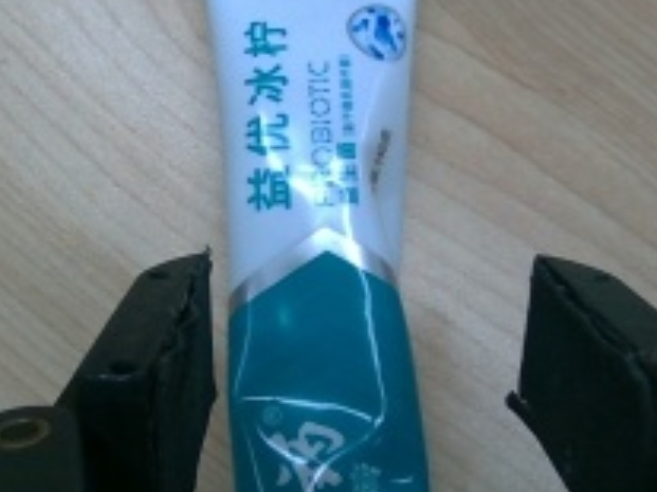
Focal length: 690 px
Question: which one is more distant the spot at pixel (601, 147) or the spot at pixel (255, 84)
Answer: The spot at pixel (601, 147), I'd say.

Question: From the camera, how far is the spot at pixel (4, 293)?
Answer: About 13.7 cm from the camera.

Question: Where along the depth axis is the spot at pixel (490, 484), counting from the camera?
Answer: 13.8 cm, roughly.

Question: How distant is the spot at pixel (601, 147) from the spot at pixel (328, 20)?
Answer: Somewhere around 6.5 cm.

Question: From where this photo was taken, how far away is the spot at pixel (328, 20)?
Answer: 13.3 cm or so.

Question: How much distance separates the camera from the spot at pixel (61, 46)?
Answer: It's about 14.7 cm away.

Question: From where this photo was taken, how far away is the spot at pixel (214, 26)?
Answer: It's 13.6 cm away.

